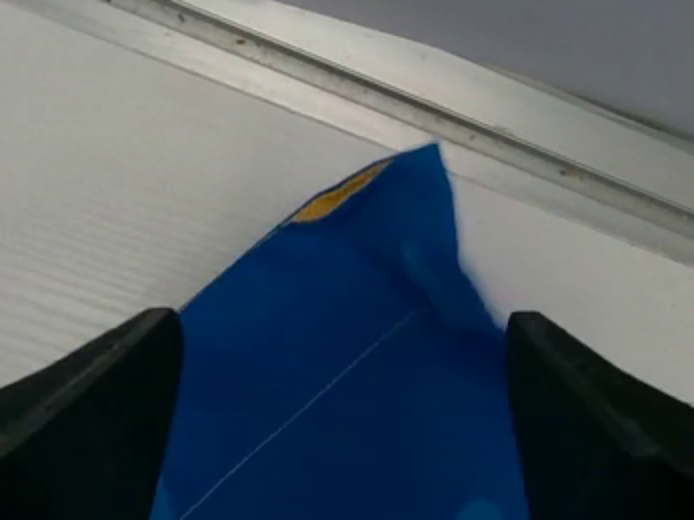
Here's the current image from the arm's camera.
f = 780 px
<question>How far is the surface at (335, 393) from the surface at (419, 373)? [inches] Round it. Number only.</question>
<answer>1</answer>
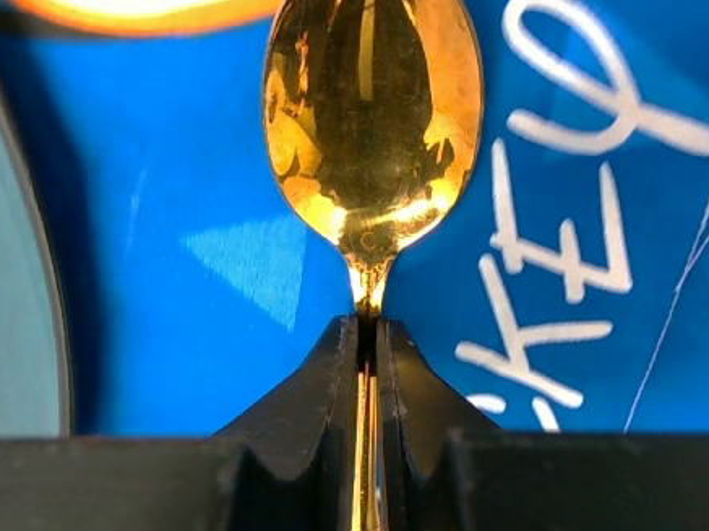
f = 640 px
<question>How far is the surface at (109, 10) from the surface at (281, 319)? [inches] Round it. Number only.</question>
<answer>3</answer>
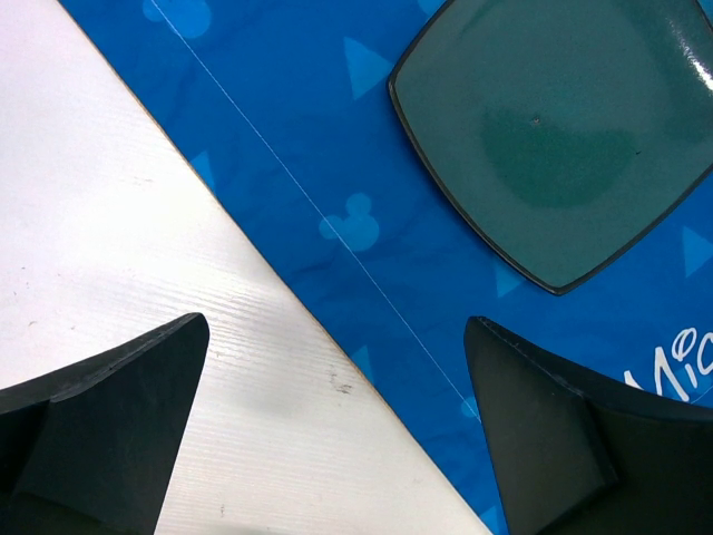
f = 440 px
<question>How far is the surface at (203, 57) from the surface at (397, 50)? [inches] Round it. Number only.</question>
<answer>4</answer>
